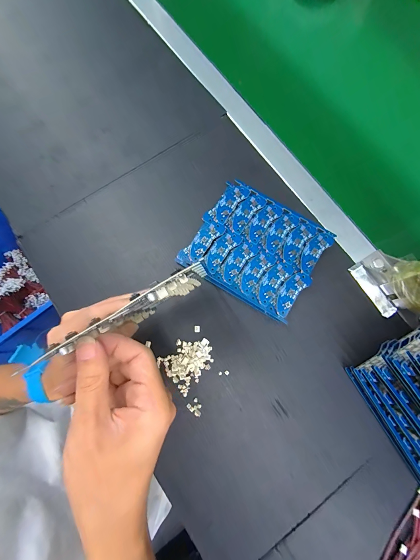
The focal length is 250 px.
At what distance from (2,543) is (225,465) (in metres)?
0.208

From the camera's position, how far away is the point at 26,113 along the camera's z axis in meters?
0.417

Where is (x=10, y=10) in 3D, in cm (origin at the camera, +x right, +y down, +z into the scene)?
(-35.5, -47.9, 45.0)

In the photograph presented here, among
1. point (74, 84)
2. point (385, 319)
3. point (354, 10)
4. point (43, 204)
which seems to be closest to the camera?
point (385, 319)

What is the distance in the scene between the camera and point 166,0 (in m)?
1.085

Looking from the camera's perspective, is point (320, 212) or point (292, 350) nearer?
point (292, 350)

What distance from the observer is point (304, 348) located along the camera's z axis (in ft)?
1.070

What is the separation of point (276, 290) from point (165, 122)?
0.308 m

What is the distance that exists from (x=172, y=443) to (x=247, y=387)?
0.109 m

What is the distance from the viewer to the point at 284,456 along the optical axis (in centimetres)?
29.7

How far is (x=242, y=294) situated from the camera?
32.7cm

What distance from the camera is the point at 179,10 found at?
43.28 inches

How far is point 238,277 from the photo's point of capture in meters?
0.328

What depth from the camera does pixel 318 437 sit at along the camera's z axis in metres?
0.299

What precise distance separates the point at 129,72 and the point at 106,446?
534 mm

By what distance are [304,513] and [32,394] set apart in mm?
324

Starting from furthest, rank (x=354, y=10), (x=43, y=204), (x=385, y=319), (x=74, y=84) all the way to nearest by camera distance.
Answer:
(x=354, y=10), (x=74, y=84), (x=43, y=204), (x=385, y=319)

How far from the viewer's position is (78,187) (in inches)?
14.72

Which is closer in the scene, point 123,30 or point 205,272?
point 205,272

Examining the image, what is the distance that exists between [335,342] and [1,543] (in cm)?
37.7

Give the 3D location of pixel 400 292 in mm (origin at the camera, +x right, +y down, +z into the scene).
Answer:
(233, 15, 310)

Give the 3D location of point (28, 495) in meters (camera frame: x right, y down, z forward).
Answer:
(-0.184, 0.218, 0.256)
